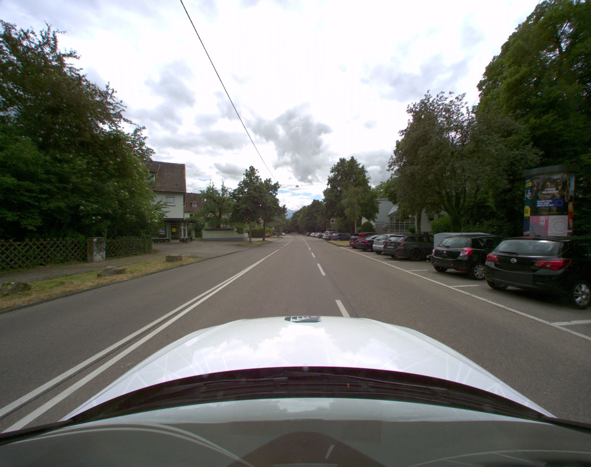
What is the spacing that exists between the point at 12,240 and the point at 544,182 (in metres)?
21.8

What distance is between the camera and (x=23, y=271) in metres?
8.08

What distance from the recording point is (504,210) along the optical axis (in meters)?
16.8

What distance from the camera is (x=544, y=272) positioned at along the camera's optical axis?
15.4 ft

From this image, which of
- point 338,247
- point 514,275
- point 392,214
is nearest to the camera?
point 514,275

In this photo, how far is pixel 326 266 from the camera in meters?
9.84

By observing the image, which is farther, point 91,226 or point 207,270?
point 91,226

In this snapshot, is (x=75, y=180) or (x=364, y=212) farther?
(x=364, y=212)

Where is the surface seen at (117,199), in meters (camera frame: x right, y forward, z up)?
(-9.69, 11.76, 1.73)

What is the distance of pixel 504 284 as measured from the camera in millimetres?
6001

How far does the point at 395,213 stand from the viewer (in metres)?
44.6

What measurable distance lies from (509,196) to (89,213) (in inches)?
948

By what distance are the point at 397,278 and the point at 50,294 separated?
9526 millimetres

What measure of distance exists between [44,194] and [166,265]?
522 cm

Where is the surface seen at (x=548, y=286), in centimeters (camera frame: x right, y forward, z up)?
(520, 461, -111)

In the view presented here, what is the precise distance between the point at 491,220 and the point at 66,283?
83.4ft

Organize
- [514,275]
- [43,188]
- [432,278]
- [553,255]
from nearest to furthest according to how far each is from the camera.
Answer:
[553,255], [514,275], [432,278], [43,188]

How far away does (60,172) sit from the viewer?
9037 millimetres

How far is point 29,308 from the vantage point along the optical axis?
4.82 m

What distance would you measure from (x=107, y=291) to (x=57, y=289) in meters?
1.10

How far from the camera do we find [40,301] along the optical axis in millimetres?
5129

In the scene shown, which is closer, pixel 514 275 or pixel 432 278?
pixel 514 275

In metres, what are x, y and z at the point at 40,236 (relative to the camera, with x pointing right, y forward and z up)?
(-10.76, 9.17, -0.19)
